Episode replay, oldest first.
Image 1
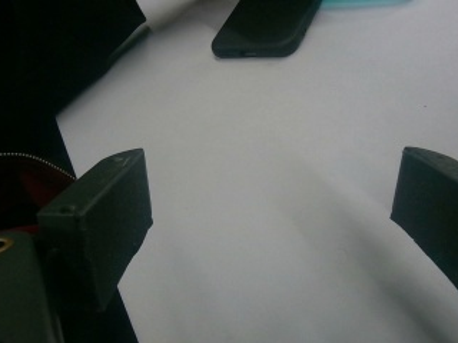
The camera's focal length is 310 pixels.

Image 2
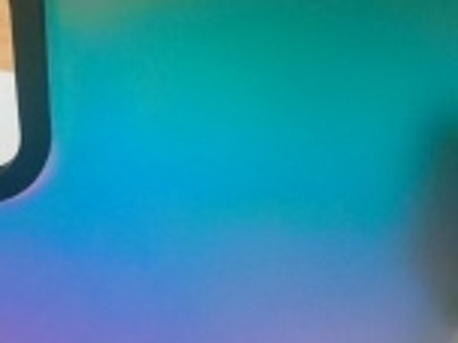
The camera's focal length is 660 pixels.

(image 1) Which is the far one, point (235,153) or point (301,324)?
point (235,153)

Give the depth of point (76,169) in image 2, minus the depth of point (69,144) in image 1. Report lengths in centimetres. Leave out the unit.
-22.0

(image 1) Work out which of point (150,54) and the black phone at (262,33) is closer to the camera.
black phone at (262,33)

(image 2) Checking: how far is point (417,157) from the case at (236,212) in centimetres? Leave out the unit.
2.1

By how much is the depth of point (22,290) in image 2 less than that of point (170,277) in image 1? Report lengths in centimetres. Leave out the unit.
8.7

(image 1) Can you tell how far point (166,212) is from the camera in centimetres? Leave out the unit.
19.3

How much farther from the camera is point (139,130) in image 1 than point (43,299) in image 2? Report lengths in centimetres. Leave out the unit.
17.3

